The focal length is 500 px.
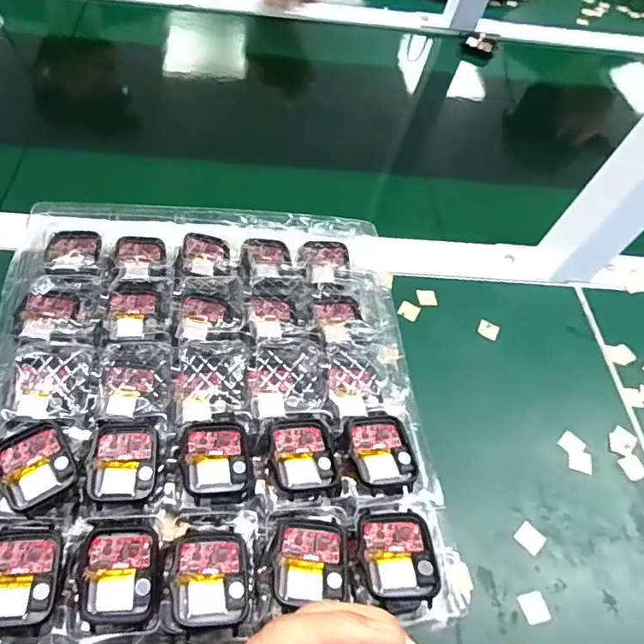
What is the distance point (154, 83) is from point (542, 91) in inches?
36.10

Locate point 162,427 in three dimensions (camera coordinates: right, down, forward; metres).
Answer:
(-0.096, 0.062, 0.291)

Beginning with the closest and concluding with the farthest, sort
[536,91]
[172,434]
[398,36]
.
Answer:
[172,434], [398,36], [536,91]

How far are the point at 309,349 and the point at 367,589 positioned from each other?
0.145 meters

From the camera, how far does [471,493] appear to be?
1.204ft

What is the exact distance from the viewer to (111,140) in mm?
1060

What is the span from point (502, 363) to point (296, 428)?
0.673ft

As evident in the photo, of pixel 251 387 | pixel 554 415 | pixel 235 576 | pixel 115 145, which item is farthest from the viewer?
pixel 115 145

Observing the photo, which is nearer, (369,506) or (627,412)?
(369,506)

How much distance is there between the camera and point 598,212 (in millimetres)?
434

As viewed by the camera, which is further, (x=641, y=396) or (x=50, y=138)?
(x=50, y=138)

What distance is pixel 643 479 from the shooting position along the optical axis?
40.0cm

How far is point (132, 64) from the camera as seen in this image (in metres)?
1.065

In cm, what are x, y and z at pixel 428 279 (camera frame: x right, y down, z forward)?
(9.0, -3.9, 46.2)

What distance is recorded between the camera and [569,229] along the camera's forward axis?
0.464m

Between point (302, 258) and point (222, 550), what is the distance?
0.219m

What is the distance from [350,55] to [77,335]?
852 mm

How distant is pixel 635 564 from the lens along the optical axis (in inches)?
14.36

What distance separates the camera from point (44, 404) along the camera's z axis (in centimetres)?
28.9

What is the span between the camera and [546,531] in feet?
1.197

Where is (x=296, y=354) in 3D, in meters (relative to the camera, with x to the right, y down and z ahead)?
(-0.020, 0.022, 0.340)

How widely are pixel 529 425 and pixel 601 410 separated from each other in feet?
0.202

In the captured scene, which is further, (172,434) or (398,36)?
(398,36)
